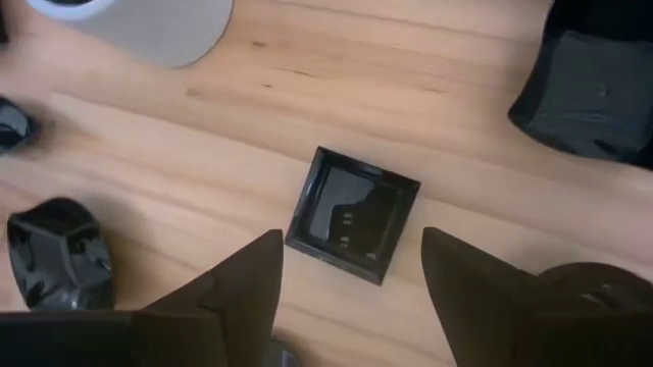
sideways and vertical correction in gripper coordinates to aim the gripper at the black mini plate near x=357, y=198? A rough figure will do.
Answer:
The gripper should go 1 cm to the right and 2 cm down.
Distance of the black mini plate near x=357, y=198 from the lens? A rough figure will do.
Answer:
Roughly 20 cm from the viewpoint.
